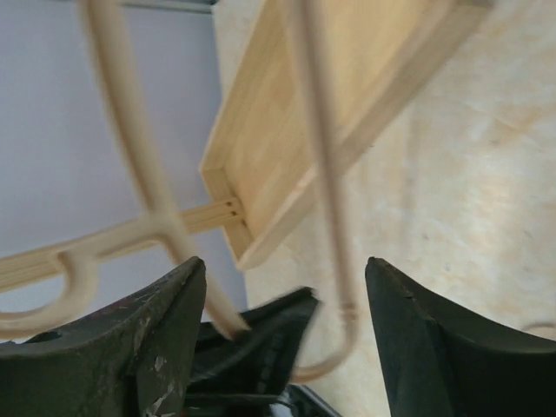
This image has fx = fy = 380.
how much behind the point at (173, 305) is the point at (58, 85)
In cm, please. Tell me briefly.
Looks like 54.3 cm.

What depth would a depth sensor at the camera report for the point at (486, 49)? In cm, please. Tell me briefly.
Depth: 30.5 cm.

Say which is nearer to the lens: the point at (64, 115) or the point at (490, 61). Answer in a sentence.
The point at (490, 61) sits closer.

